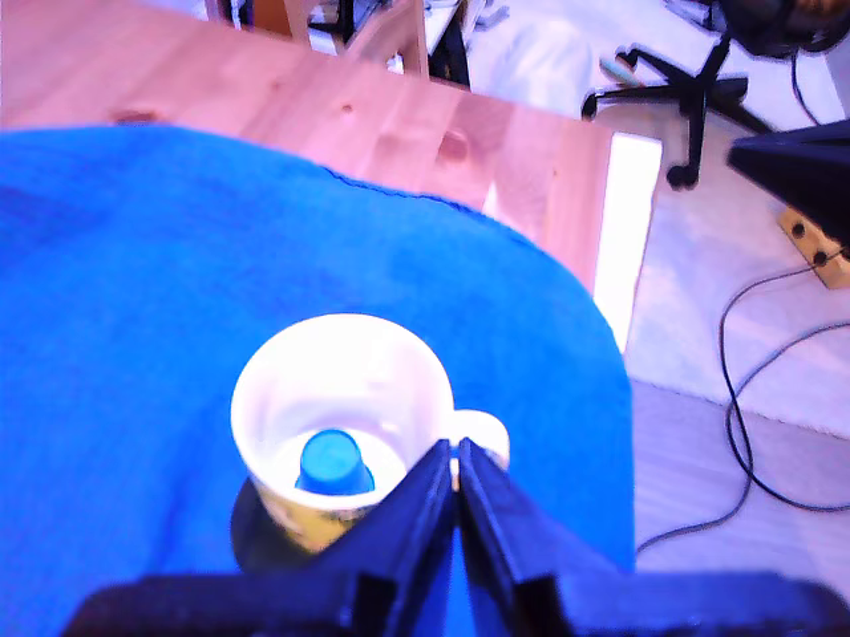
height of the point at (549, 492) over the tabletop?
~1.6 cm.
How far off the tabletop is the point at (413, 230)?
~3.0 cm.
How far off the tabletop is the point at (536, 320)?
~1.9 cm.
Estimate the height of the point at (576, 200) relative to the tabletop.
~0.0 cm.
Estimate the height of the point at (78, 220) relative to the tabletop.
~1.7 cm.
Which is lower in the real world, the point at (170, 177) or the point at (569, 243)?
The point at (569, 243).
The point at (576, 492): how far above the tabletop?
~1.6 cm.
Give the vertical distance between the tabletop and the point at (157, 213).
~1.8 cm.
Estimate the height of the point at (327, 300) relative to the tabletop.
~1.7 cm.
